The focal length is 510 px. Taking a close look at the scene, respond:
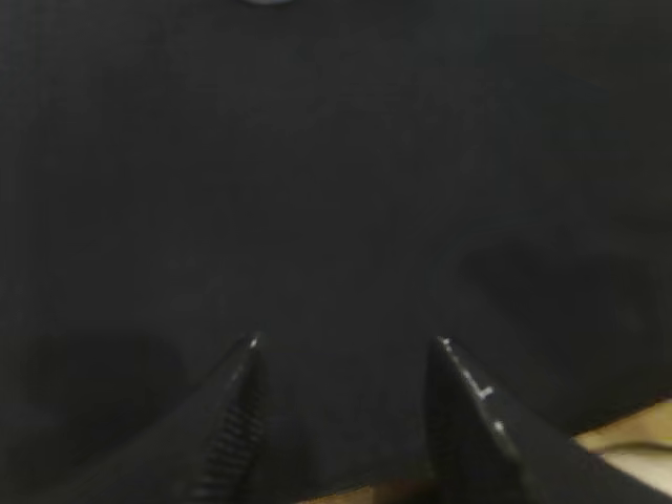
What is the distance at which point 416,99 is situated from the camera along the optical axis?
389mm

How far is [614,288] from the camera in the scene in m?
0.311

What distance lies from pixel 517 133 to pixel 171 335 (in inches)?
10.59

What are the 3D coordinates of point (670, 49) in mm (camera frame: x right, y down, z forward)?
(262, -145, 407)

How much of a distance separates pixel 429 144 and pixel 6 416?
30.1cm

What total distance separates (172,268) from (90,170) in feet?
0.313

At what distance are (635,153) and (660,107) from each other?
0.052 meters

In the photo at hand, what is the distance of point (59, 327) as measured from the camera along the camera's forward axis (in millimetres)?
289

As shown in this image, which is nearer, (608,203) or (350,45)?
(608,203)

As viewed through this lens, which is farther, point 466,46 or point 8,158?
point 466,46

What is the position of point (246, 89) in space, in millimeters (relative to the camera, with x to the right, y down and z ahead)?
(-67, -108, 387)

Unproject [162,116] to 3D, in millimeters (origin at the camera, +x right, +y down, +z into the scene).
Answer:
(-124, -85, 371)

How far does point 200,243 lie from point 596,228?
0.251 m

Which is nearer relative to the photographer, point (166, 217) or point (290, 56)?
point (166, 217)

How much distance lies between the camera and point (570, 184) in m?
0.348

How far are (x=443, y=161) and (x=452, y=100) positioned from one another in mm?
59

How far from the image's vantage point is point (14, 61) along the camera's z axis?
39.0 centimetres

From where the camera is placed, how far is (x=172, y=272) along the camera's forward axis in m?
0.307

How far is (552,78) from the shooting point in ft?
1.295

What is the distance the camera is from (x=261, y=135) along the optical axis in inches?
14.41

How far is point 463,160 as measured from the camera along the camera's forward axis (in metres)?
0.361
